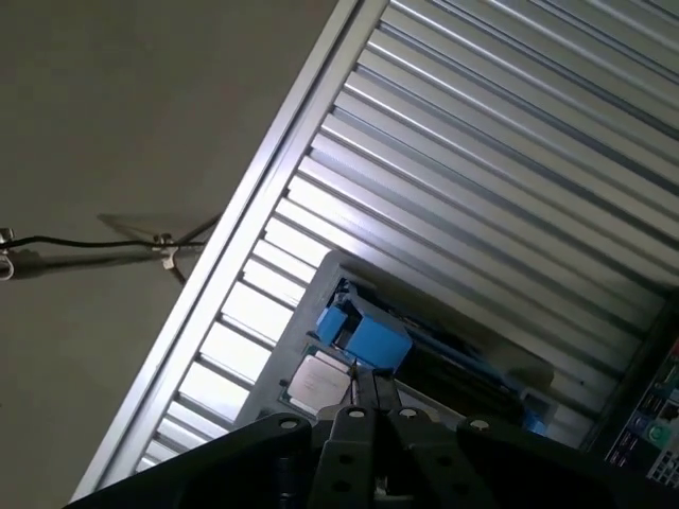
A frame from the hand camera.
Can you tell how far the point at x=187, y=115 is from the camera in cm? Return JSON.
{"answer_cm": 111.1}

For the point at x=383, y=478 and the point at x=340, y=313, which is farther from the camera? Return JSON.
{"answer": "point at x=340, y=313"}

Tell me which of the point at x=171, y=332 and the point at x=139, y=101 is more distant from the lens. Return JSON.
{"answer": "point at x=139, y=101"}

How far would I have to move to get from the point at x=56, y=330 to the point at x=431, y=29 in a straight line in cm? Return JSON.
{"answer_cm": 124.6}

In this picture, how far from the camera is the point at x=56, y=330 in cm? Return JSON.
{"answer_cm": 114.5}

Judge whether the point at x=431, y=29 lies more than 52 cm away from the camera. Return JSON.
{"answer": false}

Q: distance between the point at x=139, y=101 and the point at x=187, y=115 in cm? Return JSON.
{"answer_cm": 13.7}

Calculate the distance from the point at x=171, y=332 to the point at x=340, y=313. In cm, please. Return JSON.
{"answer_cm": 22.0}

